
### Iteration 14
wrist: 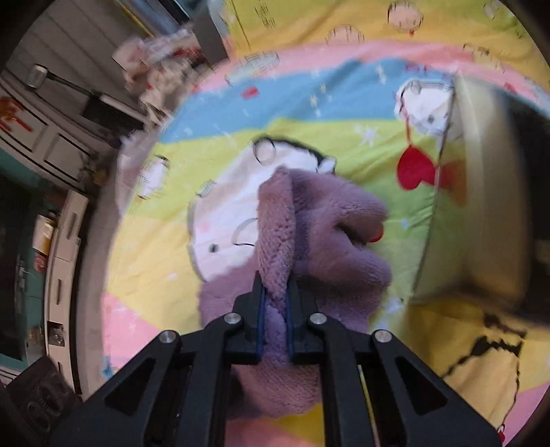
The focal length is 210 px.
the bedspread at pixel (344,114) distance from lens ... 0.185 meters

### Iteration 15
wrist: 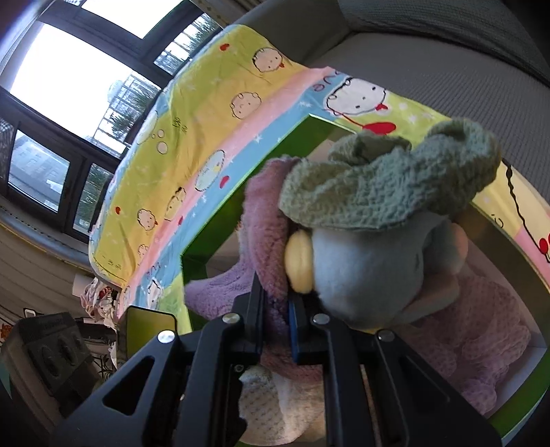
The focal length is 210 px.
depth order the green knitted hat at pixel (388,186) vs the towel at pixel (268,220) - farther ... The towel
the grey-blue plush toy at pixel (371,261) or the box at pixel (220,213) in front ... The grey-blue plush toy
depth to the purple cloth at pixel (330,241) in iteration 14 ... 0.102 meters
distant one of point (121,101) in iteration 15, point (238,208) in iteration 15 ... Point (121,101) in iteration 15
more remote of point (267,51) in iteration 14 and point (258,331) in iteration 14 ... Point (267,51) in iteration 14
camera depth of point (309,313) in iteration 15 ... 0.084 meters
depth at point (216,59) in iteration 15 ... 0.370 meters
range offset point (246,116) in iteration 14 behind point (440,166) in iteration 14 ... 0.107 meters
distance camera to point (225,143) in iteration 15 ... 0.426 meters
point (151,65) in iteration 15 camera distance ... 0.716 meters
